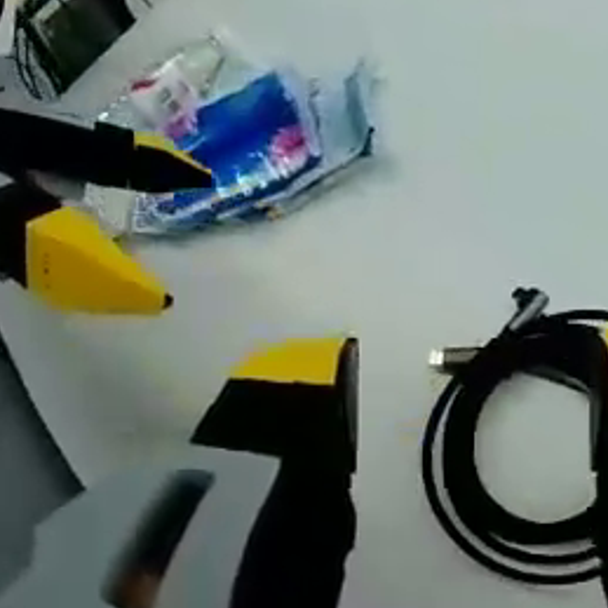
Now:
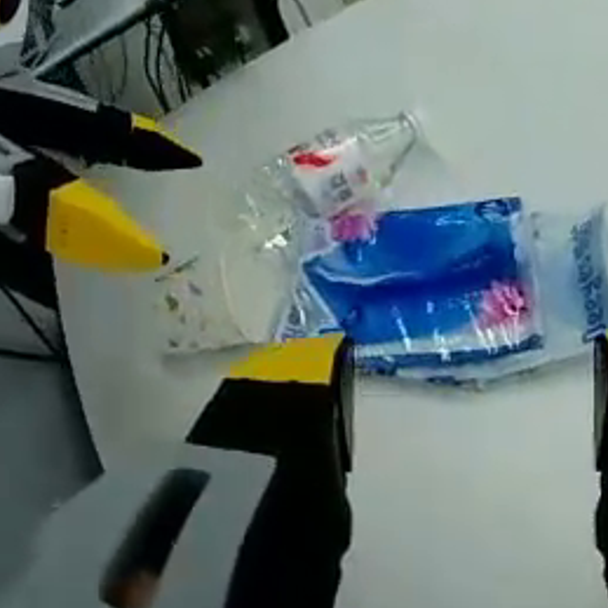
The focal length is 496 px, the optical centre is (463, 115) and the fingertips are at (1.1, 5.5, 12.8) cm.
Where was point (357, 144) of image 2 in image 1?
[176, 64]
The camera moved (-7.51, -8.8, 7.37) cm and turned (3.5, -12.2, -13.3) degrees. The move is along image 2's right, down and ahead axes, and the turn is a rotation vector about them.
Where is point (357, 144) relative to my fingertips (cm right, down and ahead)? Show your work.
Same point in image 1: (176, 64)
Lens distortion: too large to triangulate
Depth ~ 35.5 cm
Right of the camera = (x - centre x) * depth / focal length = (357 - 463) * 35.5 / 496 = -7.6 cm
Down from the camera = (y - centre y) * depth / focal length = (144 - 115) * 35.5 / 496 = 2.1 cm
Offset = (right, down, depth) - fingertips = (-7.6, 2.1, 35.5) - (1.1, 5.5, 12.8) = (-8.7, -3.4, 22.7) cm
Would closing now pinch that exact spot? no
